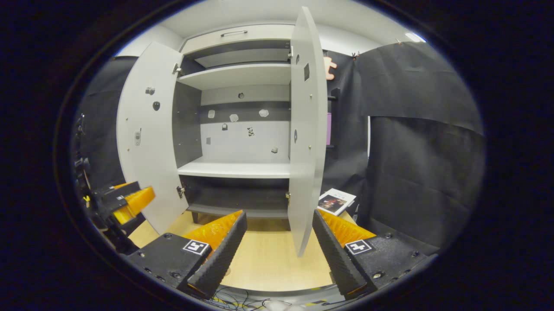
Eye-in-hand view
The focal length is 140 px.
Work out whether the spot at <271, 204> or the spot at <272, 255> is the more distant one. Tell me briefly.
=> The spot at <271, 204> sits farther back.
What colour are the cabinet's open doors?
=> White
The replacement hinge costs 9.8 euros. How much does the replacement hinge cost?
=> The replacement hinge costs 9.8 euros.
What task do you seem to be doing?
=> Opening or working at a cabinet
depth check: the shelves near <236, 169> vs the spot near <336, 201>, which is farther
Tell me briefly.
=> the spot near <336, 201>
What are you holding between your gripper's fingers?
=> Nothing
